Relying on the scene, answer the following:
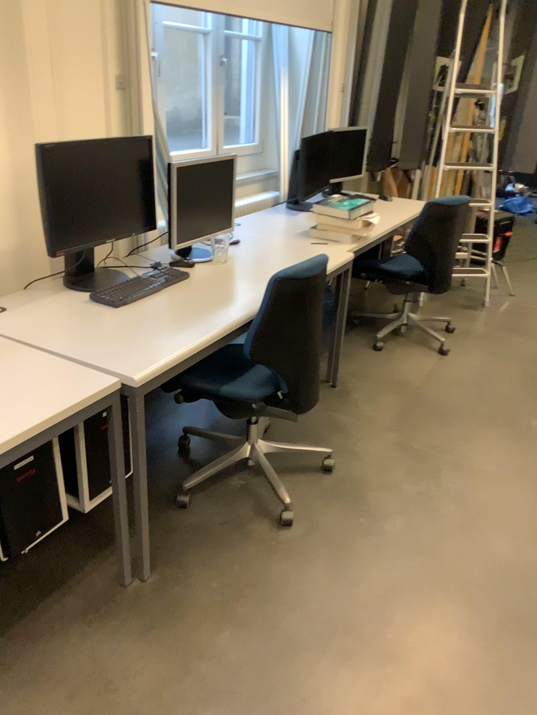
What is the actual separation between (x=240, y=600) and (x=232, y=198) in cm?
195

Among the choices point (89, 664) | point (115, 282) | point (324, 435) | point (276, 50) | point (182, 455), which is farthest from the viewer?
point (276, 50)

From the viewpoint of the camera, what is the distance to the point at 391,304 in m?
4.23

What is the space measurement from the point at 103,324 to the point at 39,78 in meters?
0.92

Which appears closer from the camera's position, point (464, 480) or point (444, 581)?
point (444, 581)

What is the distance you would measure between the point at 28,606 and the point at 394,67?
13.2 ft

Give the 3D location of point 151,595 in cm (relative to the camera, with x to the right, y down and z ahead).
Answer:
(-36, 76, 183)

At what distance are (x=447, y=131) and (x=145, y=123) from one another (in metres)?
2.45

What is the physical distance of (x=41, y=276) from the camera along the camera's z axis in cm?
234

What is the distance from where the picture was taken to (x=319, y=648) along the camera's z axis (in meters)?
1.69

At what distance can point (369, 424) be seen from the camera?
283cm

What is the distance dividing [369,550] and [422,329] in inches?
84.6

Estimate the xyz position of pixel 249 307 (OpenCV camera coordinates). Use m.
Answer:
(-0.06, -0.15, 2.07)

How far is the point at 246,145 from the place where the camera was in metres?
4.61

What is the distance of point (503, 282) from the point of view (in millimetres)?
4801

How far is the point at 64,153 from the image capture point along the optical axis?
1.91 m

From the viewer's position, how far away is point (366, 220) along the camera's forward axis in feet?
11.1

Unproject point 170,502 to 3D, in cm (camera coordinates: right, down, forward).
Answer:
(-36, 57, 222)

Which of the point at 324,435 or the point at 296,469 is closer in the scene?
the point at 296,469

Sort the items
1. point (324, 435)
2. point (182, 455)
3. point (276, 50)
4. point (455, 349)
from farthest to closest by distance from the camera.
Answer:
point (276, 50) > point (455, 349) > point (324, 435) > point (182, 455)

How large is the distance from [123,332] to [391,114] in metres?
3.23

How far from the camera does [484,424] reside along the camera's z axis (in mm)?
2854

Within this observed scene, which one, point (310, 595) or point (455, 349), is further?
point (455, 349)
